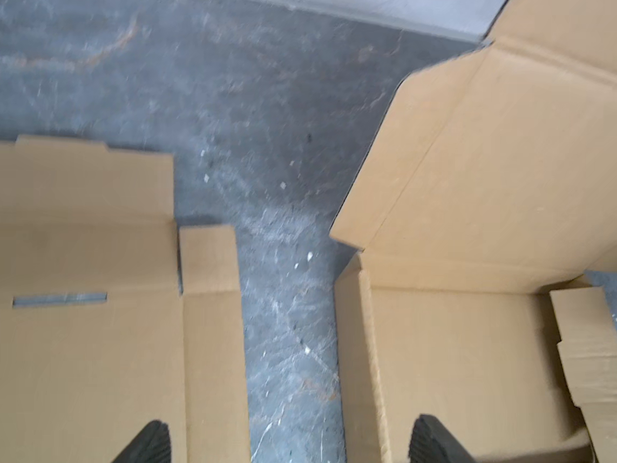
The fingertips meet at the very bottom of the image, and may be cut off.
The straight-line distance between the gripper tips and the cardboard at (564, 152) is 27.0 cm.
